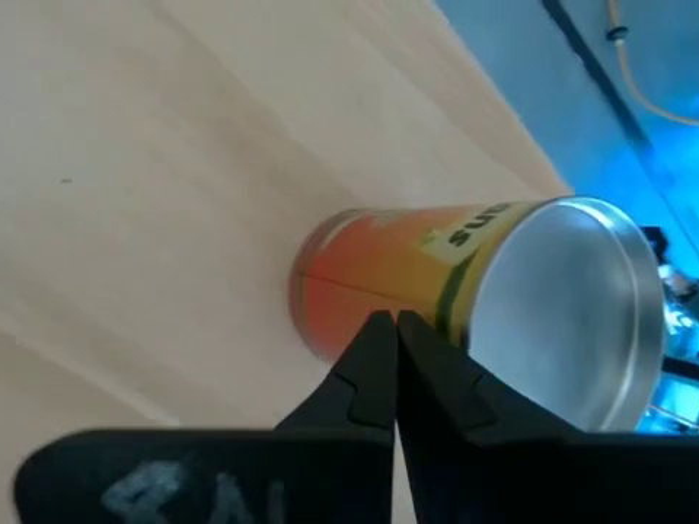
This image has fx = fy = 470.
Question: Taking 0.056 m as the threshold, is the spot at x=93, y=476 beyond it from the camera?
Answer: No.

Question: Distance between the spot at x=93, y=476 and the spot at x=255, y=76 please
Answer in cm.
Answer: About 16.0 cm, straight-line.

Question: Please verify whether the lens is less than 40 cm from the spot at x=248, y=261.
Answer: Yes.

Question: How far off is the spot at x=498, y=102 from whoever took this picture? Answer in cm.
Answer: Somewhere near 22.4 cm.

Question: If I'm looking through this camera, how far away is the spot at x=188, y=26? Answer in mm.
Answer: Close to 159 mm.

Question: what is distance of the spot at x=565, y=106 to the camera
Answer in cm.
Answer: It's about 164.1 cm away.

